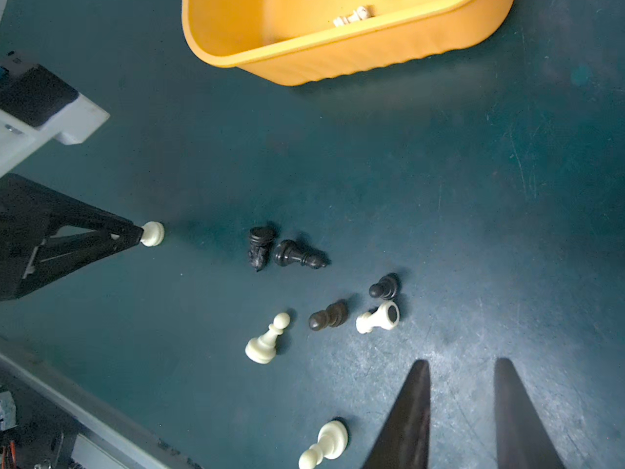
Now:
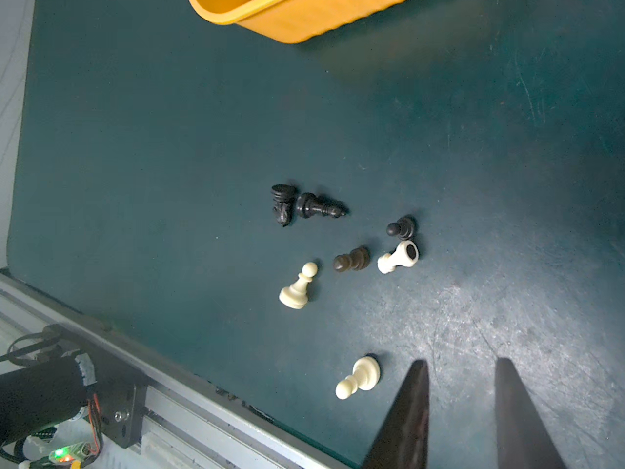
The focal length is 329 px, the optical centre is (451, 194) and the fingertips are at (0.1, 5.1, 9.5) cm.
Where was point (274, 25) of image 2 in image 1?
[272, 70]
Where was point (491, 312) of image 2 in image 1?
[470, 383]
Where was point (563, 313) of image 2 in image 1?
[543, 391]
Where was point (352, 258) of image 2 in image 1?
[329, 315]
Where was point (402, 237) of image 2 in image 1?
[384, 298]
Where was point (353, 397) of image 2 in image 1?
out of view
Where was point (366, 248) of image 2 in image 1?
[344, 303]
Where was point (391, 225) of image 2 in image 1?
[374, 286]
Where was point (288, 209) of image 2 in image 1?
[264, 253]
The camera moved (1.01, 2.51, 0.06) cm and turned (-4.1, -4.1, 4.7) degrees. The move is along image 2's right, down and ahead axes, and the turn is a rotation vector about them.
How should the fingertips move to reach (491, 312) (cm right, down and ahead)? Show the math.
Match in image 1: (470, 383)
Lens distortion: small, but non-square pixels can throw off triangulation
Depth by eye ≈ 22.2 cm
Right of the camera ≈ 2.7 cm
Down from the camera ≈ 7.4 cm
Offset = (right, down, depth) − fingertips = (2.7, 7.4, 22.2) − (0.1, 5.1, 9.5) = (2.6, 2.3, 12.7) cm
Is that point where the fingertips would close? no
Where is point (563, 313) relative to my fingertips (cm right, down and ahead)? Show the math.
Match in image 1: (543, 391)
Lens distortion: small, but non-square pixels can throw off triangulation
Depth by eye ≈ 20.6 cm
Right of the camera ≈ 7.0 cm
Down from the camera ≈ 6.9 cm
Offset = (right, down, depth) − fingertips = (7.0, 6.9, 20.6) − (0.1, 5.1, 9.5) = (6.9, 1.8, 11.1) cm
Is that point where the fingertips would close? no
